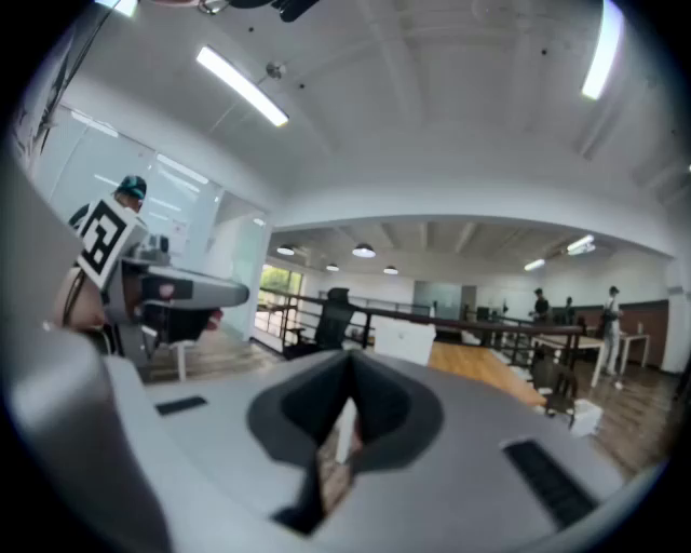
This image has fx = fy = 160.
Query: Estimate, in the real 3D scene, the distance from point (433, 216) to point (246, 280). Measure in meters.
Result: Looks like 3.160 m.
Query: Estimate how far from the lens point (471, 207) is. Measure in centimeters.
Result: Estimated at 153.3 cm.
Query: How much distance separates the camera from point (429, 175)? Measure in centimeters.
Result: 184.5 cm or so.
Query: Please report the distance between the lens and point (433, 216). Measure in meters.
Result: That's 1.753 m.
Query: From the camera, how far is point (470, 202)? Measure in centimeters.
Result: The depth is 154.9 cm.
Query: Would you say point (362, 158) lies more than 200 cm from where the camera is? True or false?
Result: True.
